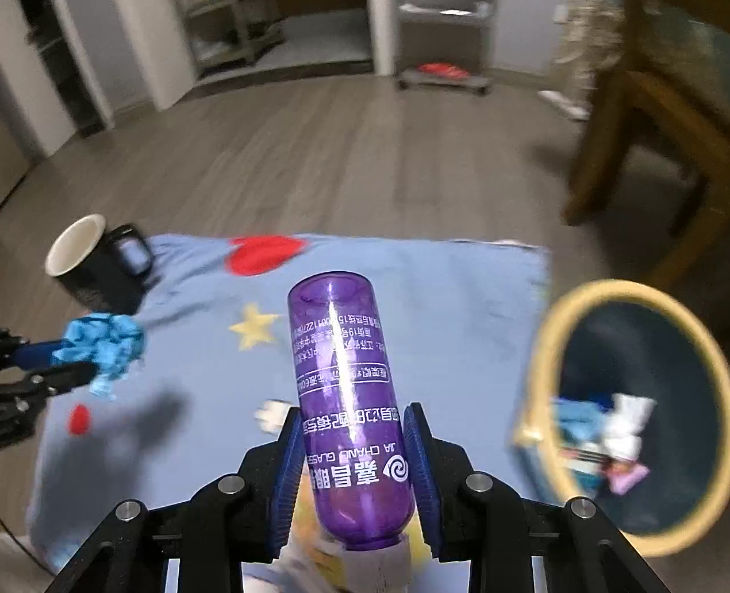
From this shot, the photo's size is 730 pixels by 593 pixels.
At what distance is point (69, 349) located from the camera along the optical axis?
6.92 inches

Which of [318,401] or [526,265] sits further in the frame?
[526,265]

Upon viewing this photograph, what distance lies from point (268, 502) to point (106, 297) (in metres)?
0.354

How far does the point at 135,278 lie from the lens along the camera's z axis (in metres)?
0.347

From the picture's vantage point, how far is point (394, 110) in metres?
1.070

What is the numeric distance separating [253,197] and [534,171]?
73.6cm

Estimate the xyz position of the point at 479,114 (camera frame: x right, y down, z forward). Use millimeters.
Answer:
(383, -620, 1036)

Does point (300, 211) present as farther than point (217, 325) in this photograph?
Yes

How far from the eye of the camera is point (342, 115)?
3.507 ft

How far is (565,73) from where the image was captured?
571 mm

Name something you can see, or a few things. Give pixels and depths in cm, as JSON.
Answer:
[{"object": "bin", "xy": [557, 353], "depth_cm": 26.0}, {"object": "mug", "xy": [95, 267], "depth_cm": 28.0}, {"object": "purple plastic bottle", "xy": [348, 404], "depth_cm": 10.0}]

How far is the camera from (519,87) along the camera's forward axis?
3.944ft

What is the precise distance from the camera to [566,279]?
0.625 metres

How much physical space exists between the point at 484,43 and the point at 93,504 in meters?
1.632

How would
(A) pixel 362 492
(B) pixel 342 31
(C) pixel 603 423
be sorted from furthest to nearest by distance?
1. (B) pixel 342 31
2. (C) pixel 603 423
3. (A) pixel 362 492

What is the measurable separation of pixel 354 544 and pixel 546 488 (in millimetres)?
188

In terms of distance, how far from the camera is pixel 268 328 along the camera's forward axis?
12.72 inches

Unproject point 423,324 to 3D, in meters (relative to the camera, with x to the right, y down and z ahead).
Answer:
(0.052, 0.025, 0.313)
